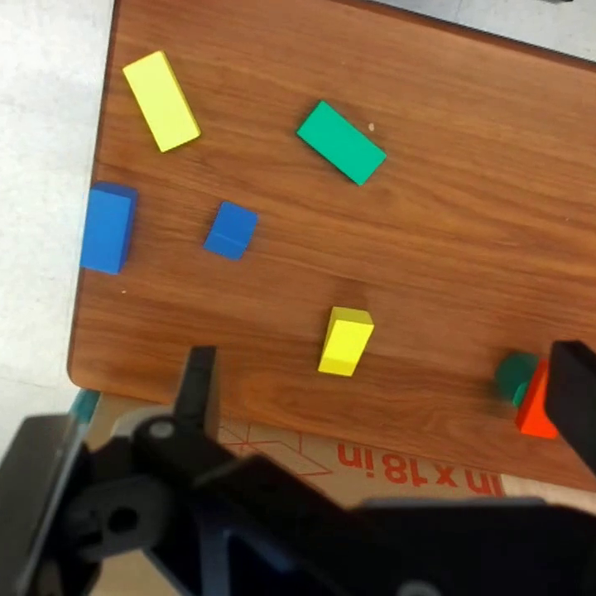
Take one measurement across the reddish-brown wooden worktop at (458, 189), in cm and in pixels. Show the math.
Real span ≈ 33.0 cm
Opposite edges: (405, 452), (490, 39)
Span in the image = √((490 - 405)² + (452 - 39)²) = 422 px
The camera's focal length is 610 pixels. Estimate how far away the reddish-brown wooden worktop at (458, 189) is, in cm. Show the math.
Distance = focal length × real span / span in the image = 610 × 33.0 / 422 = 47.7 cm
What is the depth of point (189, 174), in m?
0.440
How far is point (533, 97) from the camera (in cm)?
42.5
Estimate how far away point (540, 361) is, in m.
0.474
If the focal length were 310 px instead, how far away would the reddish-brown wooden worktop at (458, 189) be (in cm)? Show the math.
Distance = focal length × real span / span in the image = 310 × 33.0 / 422 = 24.2 cm
